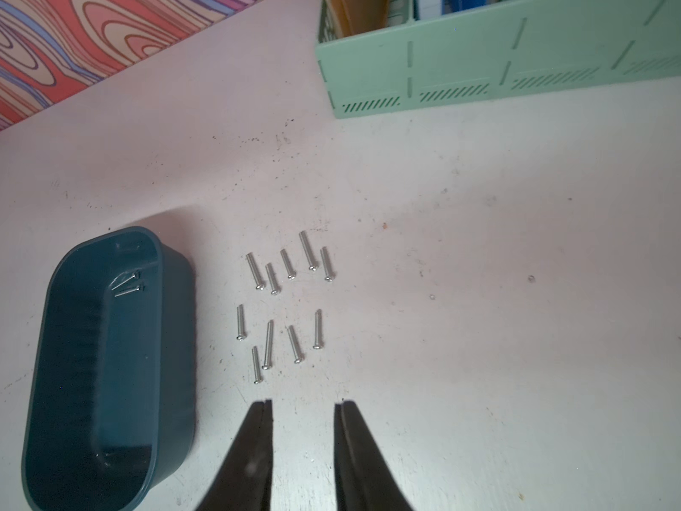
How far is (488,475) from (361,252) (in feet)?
0.638

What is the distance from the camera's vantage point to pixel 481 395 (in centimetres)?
24.5

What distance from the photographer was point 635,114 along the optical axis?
28.1 cm

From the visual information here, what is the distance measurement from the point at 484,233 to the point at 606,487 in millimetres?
186

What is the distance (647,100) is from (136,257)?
54.4 centimetres

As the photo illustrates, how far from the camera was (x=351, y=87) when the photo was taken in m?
0.297

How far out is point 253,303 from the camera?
303mm

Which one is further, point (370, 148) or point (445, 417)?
point (370, 148)

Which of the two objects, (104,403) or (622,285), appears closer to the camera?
(622,285)

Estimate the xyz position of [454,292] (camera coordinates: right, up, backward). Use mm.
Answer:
(101, -31, -269)

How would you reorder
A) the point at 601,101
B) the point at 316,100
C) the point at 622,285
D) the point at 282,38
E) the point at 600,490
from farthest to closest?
1. the point at 282,38
2. the point at 316,100
3. the point at 601,101
4. the point at 622,285
5. the point at 600,490

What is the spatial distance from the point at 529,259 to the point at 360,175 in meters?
0.173

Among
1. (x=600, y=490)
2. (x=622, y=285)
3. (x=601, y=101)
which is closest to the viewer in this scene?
(x=600, y=490)

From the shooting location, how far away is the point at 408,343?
0.265 metres

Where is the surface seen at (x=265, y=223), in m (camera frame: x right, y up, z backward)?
(-0.089, 0.035, -0.327)

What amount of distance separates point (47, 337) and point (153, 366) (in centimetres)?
11.4

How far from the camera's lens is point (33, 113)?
533 mm

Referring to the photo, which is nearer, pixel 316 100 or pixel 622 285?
pixel 622 285

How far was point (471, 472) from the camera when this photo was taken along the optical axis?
23.3 cm

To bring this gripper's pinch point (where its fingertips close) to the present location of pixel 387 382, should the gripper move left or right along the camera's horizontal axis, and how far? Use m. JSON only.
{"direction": "right", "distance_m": 0.050}

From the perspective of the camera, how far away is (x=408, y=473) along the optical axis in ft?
0.787

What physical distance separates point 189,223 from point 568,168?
1.330ft

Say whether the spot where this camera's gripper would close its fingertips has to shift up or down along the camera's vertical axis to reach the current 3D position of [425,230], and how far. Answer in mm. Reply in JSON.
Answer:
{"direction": "up", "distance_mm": 73}

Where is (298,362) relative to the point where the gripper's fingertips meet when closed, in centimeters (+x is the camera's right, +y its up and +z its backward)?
(-3.2, -4.5, -17.7)

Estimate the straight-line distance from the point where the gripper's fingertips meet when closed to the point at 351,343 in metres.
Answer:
0.182

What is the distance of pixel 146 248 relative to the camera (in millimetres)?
325

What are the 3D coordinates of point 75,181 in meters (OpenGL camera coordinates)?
(-0.435, 0.113, -0.426)
